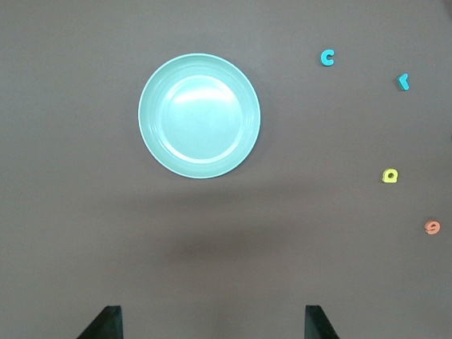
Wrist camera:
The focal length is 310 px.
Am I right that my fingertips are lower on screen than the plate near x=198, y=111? yes
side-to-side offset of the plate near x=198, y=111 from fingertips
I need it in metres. 0.050 metres left
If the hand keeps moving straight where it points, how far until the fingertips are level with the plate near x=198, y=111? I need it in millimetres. 367 millimetres
